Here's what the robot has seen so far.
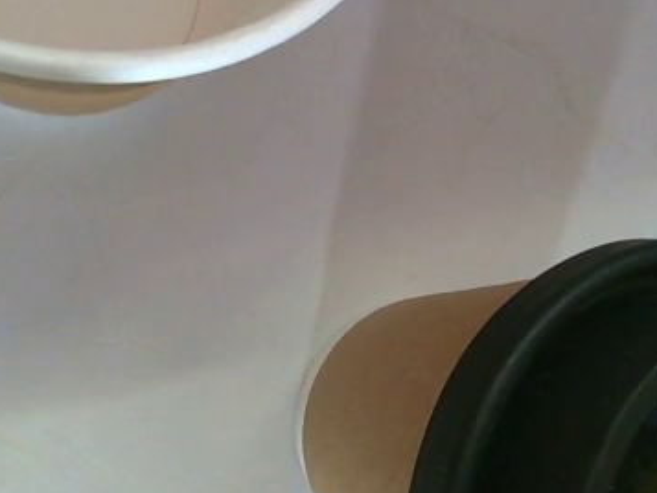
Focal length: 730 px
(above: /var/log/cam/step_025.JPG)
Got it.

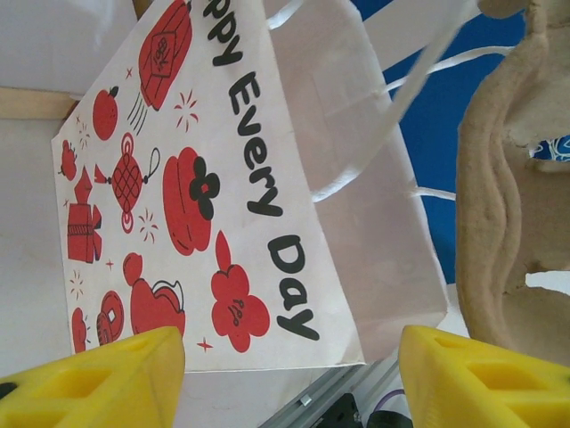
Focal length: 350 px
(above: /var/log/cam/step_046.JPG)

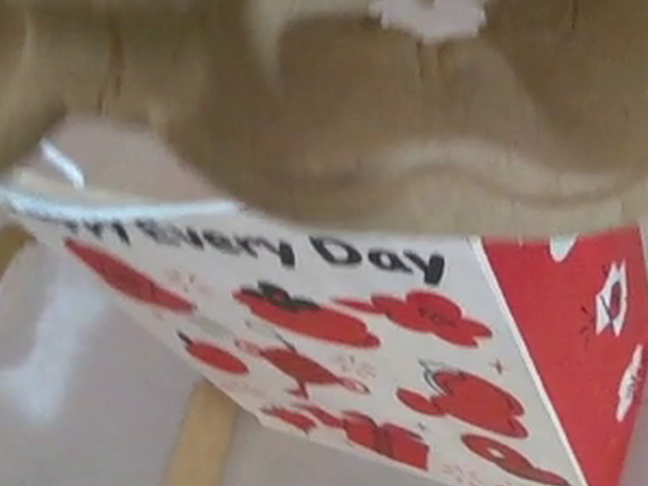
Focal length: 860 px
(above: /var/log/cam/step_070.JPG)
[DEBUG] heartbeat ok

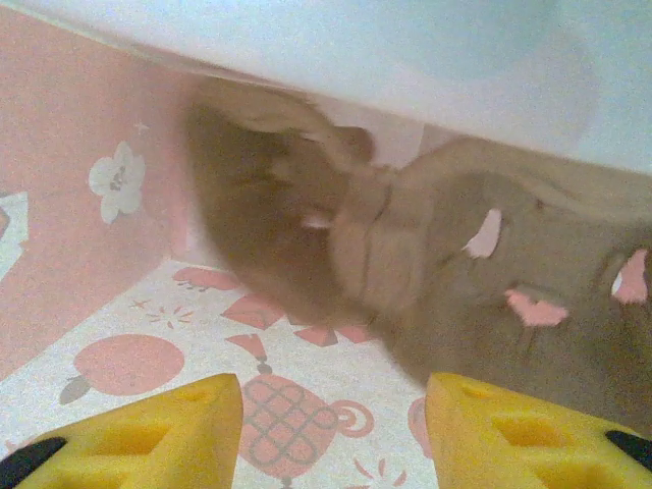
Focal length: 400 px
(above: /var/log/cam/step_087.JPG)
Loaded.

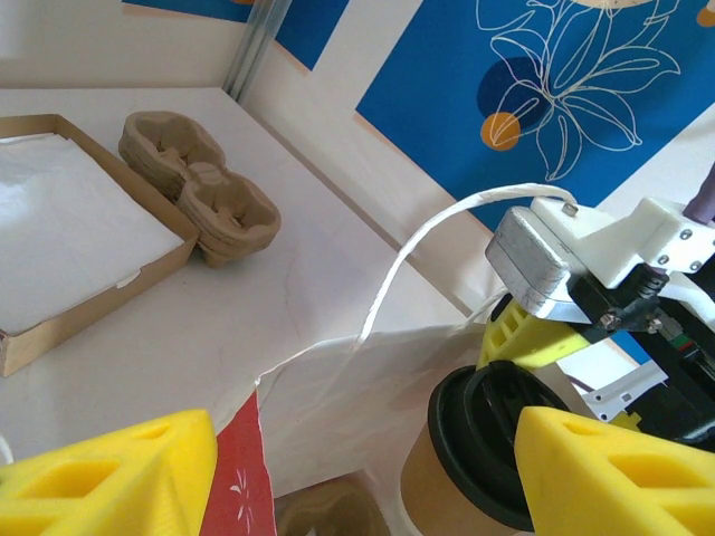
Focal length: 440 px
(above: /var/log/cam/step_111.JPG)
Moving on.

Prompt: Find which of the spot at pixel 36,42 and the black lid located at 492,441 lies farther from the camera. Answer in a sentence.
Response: Between the spot at pixel 36,42 and the black lid located at 492,441, the greater distance from the camera belongs to the spot at pixel 36,42.

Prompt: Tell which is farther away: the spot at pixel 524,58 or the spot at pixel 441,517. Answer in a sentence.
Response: When the spot at pixel 524,58 and the spot at pixel 441,517 are compared by camera distance, the farther is the spot at pixel 524,58.

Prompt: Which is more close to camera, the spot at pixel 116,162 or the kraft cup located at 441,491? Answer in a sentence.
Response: Of the spot at pixel 116,162 and the kraft cup located at 441,491, the camera is closer to the kraft cup located at 441,491.

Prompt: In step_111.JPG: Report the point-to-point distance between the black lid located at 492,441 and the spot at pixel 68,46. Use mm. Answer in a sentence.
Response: The spot at pixel 68,46 lies at a distance from the black lid located at 492,441 of about 689 mm.

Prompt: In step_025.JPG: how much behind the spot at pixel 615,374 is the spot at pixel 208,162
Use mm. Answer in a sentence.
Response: The range offset of the spot at pixel 208,162 beyond the spot at pixel 615,374 is 83 mm.

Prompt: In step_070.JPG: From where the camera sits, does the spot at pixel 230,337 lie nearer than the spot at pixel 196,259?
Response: no

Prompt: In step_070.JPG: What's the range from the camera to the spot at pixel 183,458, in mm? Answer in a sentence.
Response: From the lens, the spot at pixel 183,458 is about 482 mm away.

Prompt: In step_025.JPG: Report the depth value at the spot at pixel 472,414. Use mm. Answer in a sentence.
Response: The spot at pixel 472,414 lies at roughly 90 mm from the camera.

